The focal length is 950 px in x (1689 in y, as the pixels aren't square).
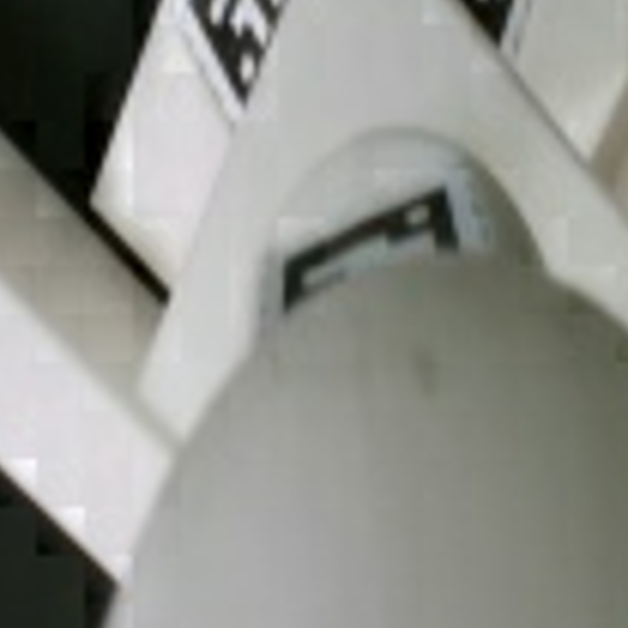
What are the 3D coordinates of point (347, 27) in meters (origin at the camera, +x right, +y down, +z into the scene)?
(0.005, -0.023, 0.134)

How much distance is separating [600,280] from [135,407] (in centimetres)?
8.7

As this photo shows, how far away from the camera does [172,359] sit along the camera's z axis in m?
0.148

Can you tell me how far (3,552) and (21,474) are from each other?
4.9 cm

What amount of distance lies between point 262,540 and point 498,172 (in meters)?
0.078

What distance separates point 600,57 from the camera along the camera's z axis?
0.594ft

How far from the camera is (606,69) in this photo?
0.182 meters

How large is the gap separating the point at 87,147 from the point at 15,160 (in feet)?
0.056

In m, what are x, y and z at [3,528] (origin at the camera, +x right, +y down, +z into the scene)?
(-0.073, 0.029, 0.228)

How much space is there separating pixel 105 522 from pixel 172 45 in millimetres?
54

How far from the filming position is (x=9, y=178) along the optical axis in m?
0.185

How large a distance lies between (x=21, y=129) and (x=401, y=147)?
4.10 inches

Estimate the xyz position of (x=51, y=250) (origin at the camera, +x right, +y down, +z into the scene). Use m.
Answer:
(-0.050, -0.007, 0.182)

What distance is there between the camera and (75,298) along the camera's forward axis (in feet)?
0.593

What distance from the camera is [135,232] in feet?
0.647

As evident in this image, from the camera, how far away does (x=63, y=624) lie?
0.234 meters

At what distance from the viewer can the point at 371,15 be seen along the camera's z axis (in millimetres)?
134

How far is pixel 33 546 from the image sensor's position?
22.9cm
